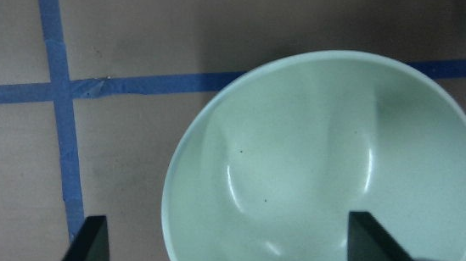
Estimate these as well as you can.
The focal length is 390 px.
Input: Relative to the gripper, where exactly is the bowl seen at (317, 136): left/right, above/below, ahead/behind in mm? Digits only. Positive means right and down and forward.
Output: 53, -22, 53
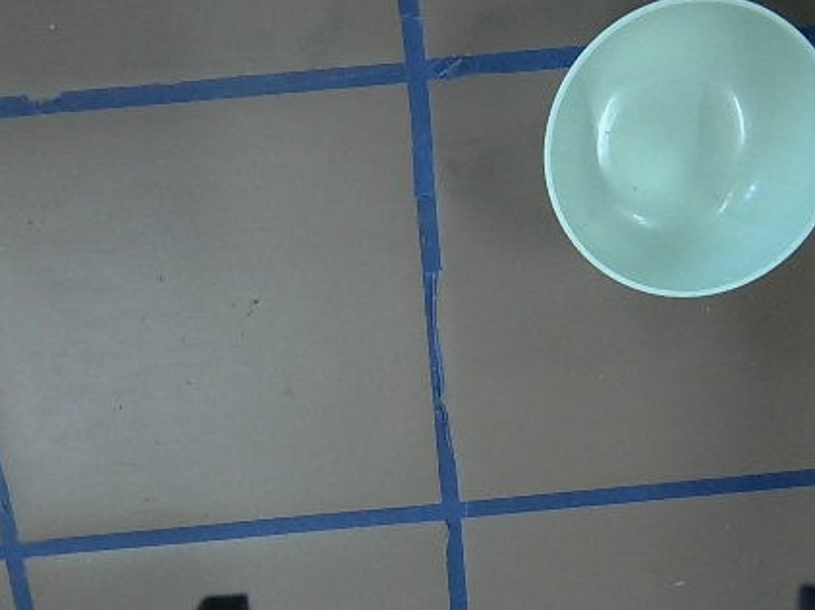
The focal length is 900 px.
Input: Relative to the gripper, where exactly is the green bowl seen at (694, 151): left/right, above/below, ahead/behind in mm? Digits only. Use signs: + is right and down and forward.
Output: 110, -92, 308
